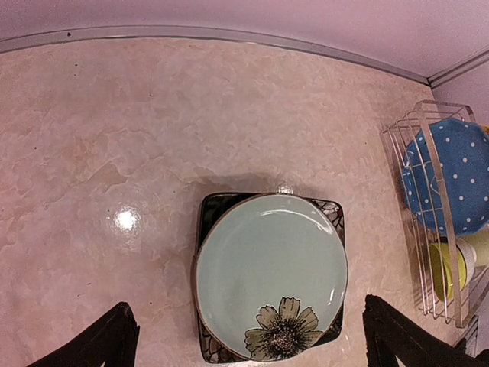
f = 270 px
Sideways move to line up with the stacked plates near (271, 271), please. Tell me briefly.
About 3.0cm to the right.
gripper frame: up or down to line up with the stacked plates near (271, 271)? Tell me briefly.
The gripper should go down.
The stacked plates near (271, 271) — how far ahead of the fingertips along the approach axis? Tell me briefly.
16.4cm along the approach axis.
